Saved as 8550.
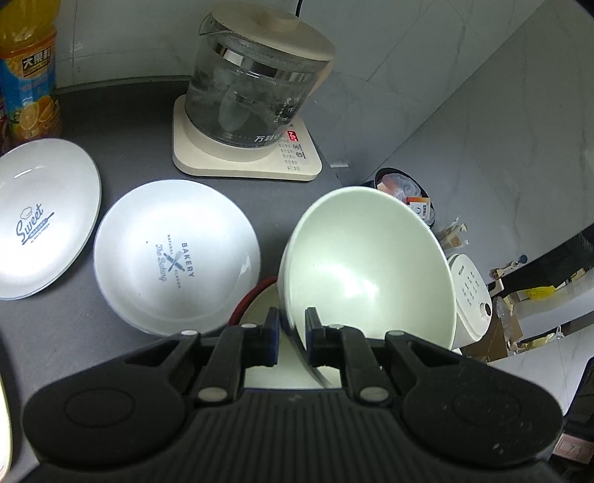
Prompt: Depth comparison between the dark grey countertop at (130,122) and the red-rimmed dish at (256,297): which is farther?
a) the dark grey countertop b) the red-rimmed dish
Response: a

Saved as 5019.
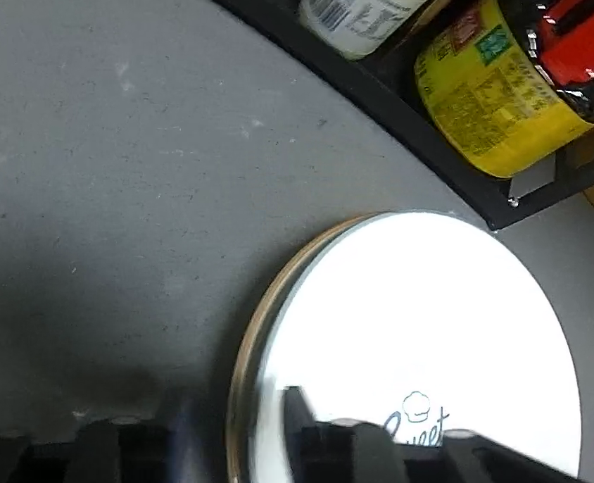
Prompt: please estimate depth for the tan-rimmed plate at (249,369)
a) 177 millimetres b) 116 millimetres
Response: a

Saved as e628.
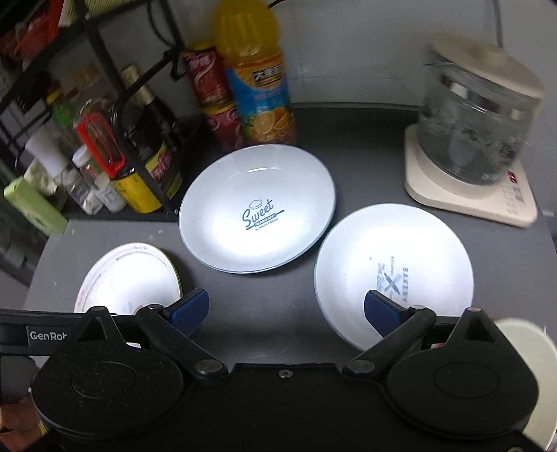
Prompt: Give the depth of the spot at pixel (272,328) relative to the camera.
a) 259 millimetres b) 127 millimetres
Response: a

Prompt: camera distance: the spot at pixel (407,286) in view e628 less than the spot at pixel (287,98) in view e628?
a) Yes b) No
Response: a

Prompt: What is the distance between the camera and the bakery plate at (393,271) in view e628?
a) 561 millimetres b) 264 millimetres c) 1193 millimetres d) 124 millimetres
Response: b

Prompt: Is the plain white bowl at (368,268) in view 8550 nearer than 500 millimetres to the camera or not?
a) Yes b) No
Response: a

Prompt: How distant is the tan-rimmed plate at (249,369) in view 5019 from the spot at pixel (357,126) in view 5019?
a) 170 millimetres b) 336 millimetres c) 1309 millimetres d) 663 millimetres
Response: a

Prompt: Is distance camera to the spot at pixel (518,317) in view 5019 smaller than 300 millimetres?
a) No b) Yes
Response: b

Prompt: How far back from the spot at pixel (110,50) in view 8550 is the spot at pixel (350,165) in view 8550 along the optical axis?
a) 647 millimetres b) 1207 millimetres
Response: a

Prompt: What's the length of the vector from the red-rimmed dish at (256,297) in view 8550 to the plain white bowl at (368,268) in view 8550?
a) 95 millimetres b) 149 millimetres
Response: a

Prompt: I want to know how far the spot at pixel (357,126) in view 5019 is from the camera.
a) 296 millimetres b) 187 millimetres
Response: a

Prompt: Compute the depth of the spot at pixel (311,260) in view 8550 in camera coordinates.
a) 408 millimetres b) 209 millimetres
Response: b

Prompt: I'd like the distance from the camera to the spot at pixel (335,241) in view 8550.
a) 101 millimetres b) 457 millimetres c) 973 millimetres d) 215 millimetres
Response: d

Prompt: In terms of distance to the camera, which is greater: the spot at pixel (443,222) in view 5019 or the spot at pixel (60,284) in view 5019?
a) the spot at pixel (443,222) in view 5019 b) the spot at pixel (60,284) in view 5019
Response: a

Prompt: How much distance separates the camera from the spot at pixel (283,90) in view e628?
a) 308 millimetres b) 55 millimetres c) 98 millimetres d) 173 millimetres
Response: a

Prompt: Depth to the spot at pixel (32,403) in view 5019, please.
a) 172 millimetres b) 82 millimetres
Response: a

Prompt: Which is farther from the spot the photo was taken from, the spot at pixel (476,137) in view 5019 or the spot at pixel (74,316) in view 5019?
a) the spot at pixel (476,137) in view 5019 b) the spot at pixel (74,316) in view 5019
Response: a

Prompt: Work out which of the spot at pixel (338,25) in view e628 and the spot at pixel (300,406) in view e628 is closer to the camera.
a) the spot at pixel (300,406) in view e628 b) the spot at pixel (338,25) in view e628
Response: a

